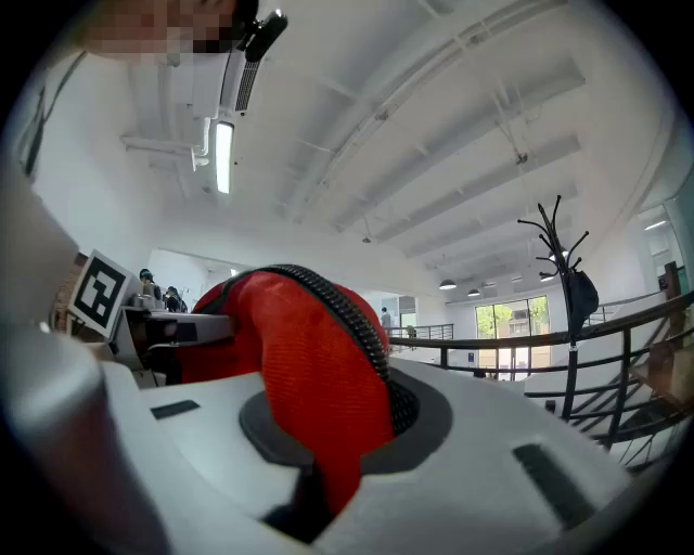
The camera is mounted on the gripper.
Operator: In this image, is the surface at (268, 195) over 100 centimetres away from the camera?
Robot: yep
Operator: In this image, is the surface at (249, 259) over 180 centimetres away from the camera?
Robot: yep
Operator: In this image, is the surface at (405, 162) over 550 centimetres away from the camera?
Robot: nope
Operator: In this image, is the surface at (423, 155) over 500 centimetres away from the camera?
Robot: nope
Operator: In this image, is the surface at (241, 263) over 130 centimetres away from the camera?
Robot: yep
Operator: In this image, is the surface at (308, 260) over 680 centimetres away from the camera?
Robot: nope
